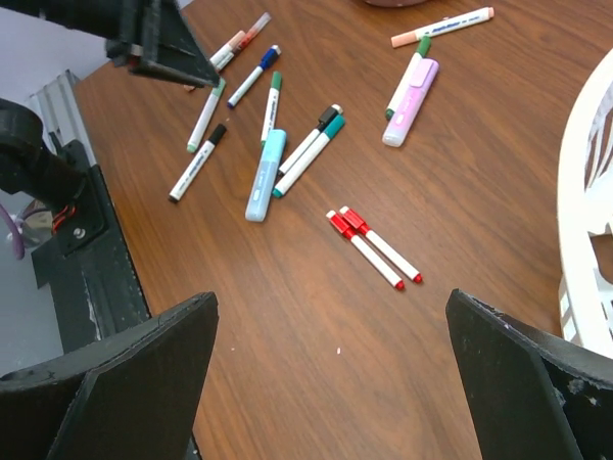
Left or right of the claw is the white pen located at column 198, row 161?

Left

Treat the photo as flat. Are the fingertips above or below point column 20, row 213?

Below

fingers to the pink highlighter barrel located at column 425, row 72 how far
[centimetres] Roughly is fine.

Around 39 cm

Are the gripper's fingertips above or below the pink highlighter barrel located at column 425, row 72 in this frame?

Below

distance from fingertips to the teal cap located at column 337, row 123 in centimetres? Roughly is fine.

Around 36 cm

